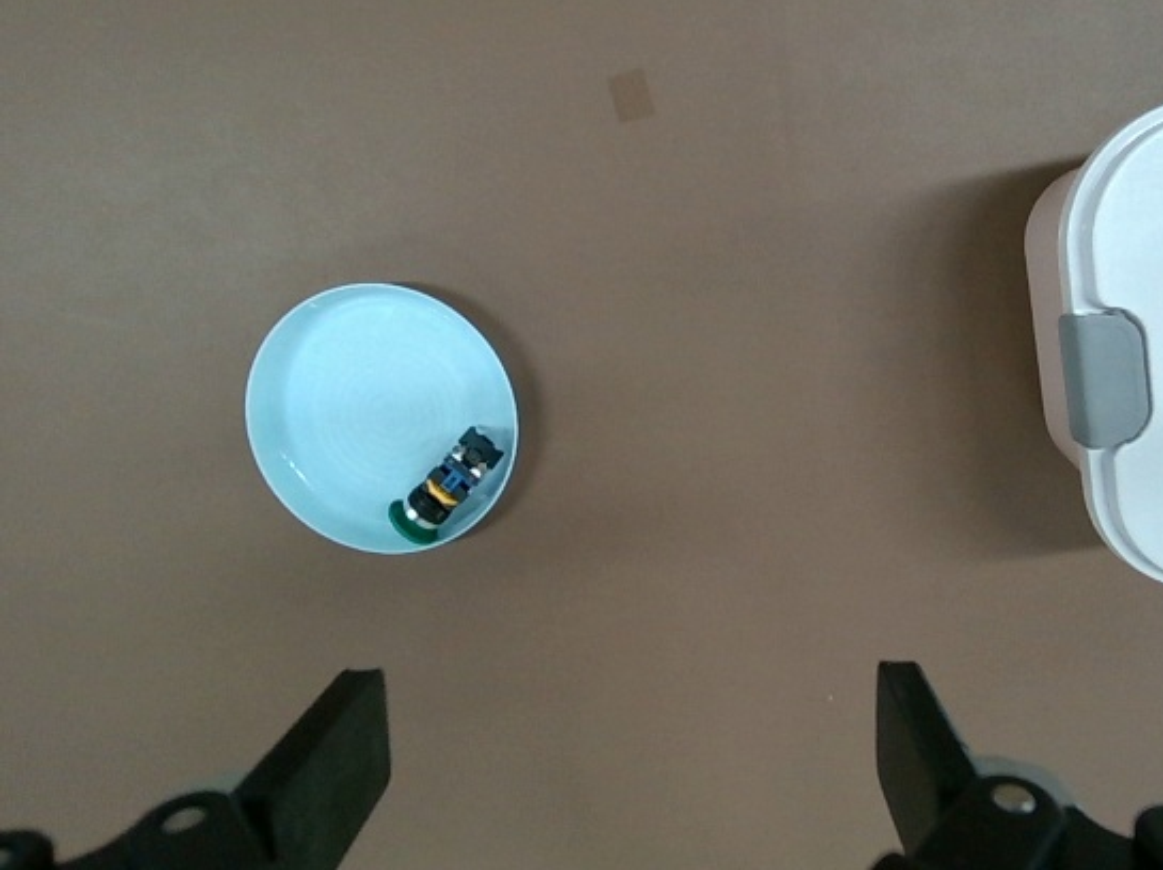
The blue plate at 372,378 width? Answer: Around 187 millimeters.
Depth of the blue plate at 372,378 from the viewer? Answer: Around 565 millimeters.
